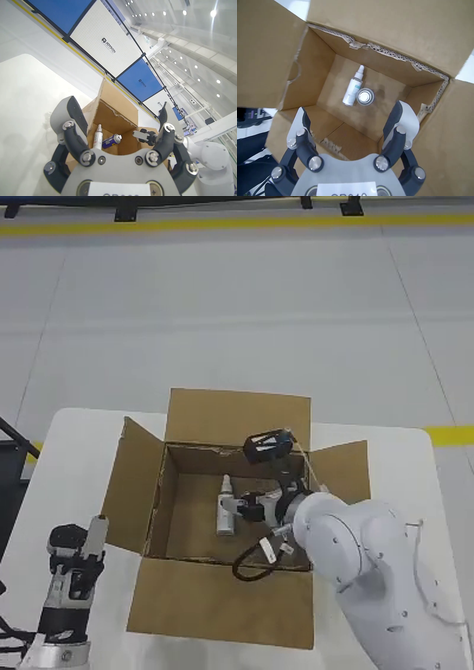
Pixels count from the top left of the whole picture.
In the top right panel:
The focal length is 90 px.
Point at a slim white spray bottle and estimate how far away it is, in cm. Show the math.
Position in the image: (353, 87)
Endpoints: (346, 105), (362, 65)
Apparent size = √((362 - 346)² + (105 - 65)²) = 43 px
Actual size ≈ 14.5 cm
Depth = focal length × actual size / apparent size = 90 × 14.5 / 43 = 30.3 cm
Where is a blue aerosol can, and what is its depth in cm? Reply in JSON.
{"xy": [365, 96], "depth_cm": 28.0}
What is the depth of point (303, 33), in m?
0.197
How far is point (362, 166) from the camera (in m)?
0.059
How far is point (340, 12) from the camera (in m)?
0.159
